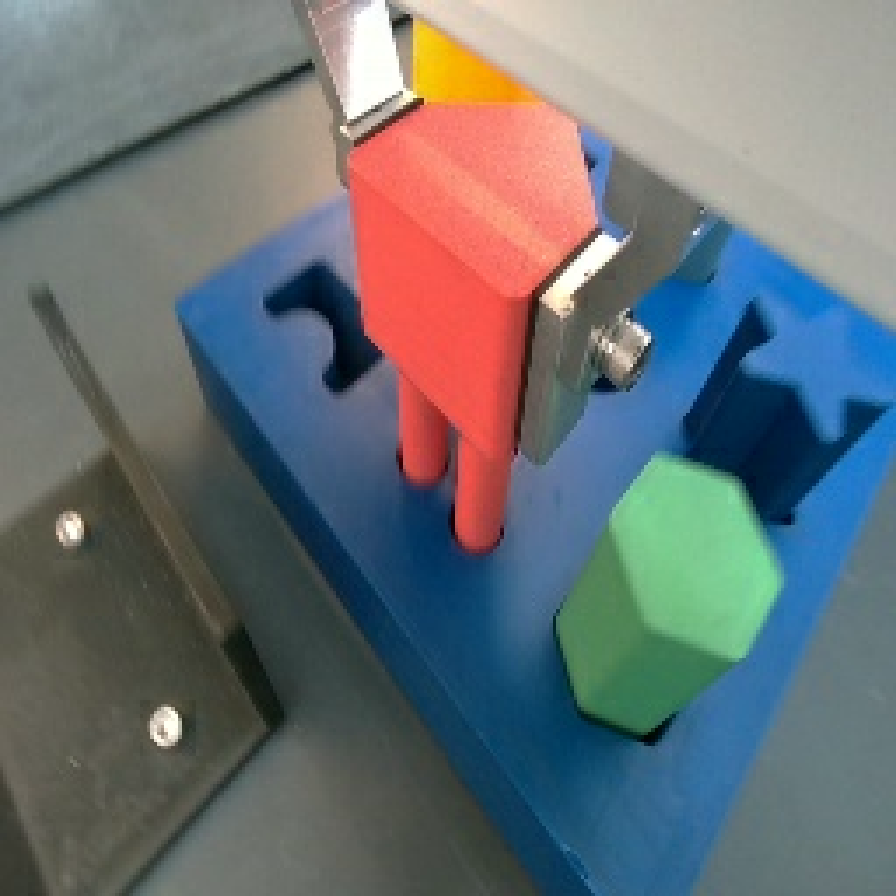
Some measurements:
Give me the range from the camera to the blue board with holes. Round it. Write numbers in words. Twenty-one centimetres
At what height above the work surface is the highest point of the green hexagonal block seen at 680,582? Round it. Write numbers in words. Ten centimetres
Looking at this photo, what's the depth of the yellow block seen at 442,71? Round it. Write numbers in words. Twenty centimetres
